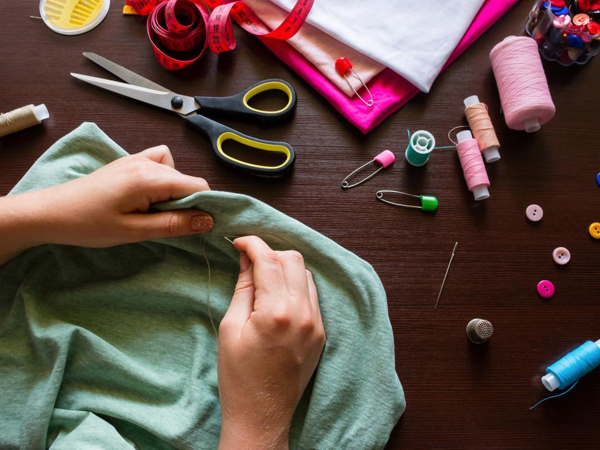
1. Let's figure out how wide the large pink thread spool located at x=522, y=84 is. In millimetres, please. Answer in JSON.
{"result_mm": 40}
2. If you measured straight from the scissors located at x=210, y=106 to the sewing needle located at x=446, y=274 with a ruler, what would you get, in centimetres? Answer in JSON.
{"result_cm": 23.9}
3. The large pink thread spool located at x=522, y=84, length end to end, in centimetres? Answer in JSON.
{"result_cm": 8.2}
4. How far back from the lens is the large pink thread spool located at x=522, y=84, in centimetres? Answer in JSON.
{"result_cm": 47.0}
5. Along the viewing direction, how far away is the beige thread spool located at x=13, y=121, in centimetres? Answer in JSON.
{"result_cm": 46.7}
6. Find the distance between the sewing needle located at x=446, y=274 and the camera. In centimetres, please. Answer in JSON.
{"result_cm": 45.3}
